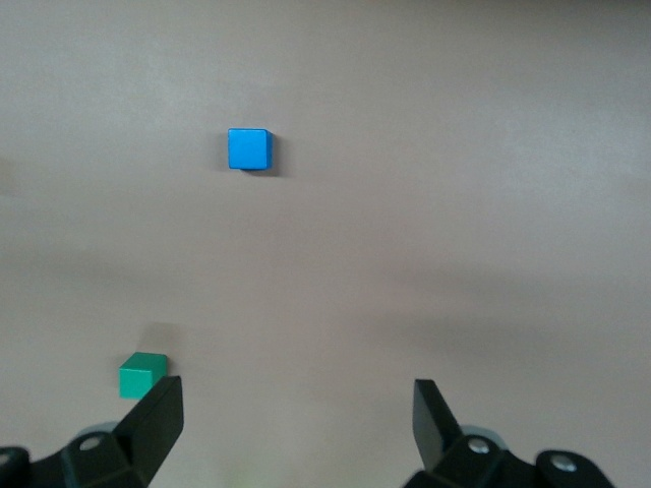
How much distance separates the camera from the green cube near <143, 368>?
about 571 mm
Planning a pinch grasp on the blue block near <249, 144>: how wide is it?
about 55 mm
